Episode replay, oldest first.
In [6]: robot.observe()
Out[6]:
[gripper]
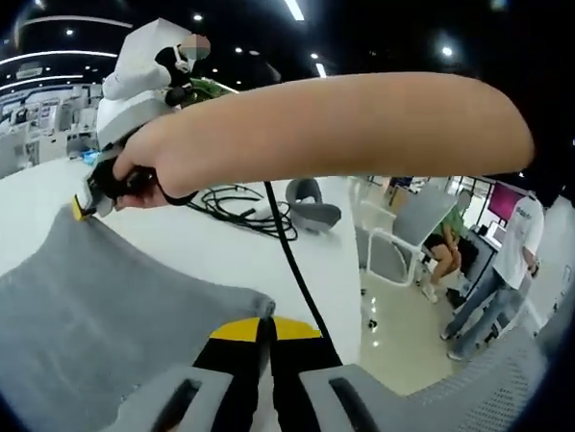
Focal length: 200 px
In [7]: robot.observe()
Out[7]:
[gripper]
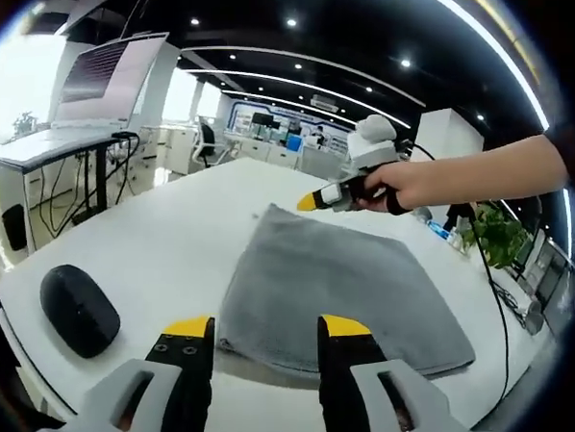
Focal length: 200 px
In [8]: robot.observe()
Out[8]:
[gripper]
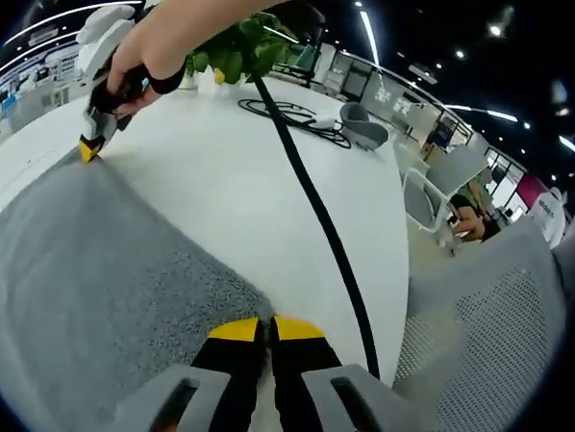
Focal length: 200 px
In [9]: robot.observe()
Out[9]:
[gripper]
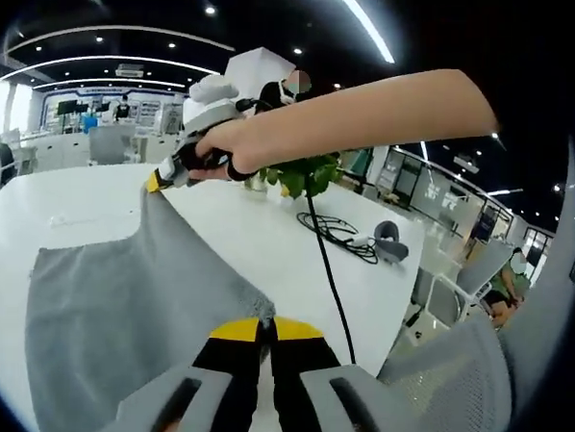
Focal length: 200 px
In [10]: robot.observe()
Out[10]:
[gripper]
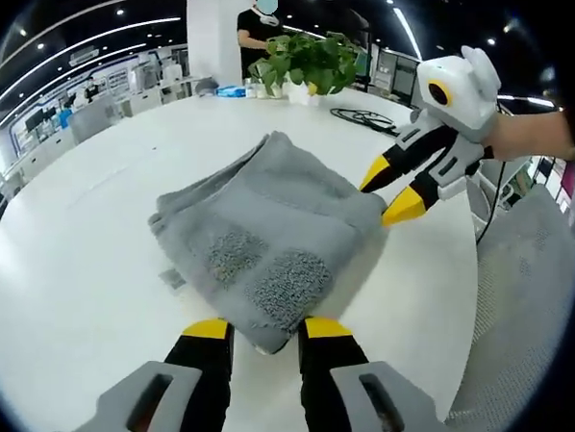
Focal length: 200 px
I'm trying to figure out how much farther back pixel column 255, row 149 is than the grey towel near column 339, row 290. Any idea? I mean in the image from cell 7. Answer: About 2.515 metres
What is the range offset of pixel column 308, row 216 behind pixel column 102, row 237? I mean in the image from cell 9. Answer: About 0.478 metres
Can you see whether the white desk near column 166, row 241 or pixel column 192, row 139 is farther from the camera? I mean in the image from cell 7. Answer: Pixel column 192, row 139
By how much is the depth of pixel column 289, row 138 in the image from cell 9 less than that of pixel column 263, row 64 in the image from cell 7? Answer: 3.901 metres
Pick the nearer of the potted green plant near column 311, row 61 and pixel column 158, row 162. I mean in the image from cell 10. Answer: Pixel column 158, row 162
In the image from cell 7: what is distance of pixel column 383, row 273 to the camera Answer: About 0.323 metres
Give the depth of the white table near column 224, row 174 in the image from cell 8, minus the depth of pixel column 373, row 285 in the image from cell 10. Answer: 0.062 metres
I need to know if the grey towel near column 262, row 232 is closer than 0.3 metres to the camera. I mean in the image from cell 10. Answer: Yes
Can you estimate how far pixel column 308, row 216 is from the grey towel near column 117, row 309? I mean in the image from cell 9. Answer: About 0.668 metres
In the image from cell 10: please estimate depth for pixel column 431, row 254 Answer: About 0.195 metres
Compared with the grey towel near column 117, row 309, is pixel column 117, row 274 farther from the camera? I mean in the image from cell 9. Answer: Yes
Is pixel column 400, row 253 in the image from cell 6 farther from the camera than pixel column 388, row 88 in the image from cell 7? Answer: No
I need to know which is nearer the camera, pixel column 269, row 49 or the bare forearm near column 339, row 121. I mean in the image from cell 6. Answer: The bare forearm near column 339, row 121
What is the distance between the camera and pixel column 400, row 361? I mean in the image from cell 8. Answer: About 0.124 metres
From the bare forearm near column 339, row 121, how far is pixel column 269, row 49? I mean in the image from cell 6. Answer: About 4.504 metres
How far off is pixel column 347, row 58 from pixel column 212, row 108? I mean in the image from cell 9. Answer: About 3.815 metres
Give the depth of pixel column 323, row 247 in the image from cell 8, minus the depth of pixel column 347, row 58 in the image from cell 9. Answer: -2.486 metres
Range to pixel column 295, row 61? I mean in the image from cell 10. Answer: About 0.504 metres
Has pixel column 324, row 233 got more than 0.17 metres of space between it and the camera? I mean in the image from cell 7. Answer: Yes
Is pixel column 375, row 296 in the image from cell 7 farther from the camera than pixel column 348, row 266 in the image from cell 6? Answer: No
